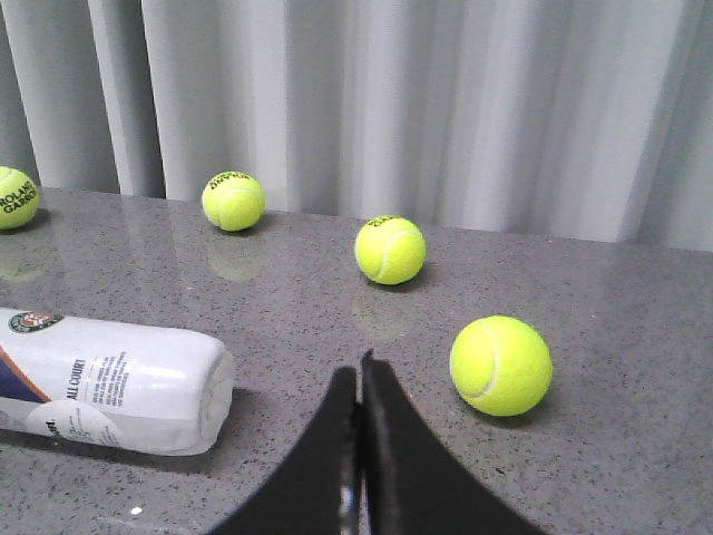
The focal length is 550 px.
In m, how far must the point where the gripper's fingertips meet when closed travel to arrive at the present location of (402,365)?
0.32

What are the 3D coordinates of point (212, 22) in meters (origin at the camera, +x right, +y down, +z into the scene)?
(-0.161, -0.265, 0.632)

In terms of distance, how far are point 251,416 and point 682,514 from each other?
26.6cm

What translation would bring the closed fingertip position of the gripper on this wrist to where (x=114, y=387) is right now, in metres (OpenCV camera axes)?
(-0.135, 0.042, 0.190)

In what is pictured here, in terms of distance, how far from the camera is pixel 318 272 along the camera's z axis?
1.806 feet

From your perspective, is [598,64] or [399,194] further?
[399,194]

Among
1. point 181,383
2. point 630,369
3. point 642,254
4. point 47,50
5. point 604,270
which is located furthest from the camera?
point 47,50

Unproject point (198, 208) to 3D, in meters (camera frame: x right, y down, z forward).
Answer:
(-0.192, -0.057, 0.684)

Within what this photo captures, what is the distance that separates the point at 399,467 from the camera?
0.247 ft

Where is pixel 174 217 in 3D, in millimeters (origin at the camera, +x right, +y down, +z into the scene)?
(-213, -44, 657)

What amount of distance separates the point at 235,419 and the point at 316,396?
58mm

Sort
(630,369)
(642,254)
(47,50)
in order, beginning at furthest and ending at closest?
1. (47,50)
2. (642,254)
3. (630,369)

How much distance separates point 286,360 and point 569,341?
0.24 meters

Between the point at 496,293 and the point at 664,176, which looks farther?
the point at 664,176

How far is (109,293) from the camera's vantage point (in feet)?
1.65

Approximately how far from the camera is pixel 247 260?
0.57 m

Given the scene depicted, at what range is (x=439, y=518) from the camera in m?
0.06

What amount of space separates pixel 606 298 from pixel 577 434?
0.20 metres

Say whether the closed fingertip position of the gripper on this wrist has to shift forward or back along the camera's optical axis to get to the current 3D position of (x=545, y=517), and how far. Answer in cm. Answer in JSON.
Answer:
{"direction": "forward", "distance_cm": 19.4}

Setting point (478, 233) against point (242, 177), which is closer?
point (242, 177)

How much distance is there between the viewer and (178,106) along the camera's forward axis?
0.66 m

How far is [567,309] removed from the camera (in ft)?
1.67

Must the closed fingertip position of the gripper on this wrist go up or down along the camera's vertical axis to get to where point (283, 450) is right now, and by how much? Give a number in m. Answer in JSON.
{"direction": "down", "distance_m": 0.091}

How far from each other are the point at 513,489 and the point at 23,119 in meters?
0.74

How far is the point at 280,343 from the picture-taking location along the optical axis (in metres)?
0.44

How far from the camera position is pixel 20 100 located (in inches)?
28.16

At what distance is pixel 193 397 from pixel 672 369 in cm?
36.2
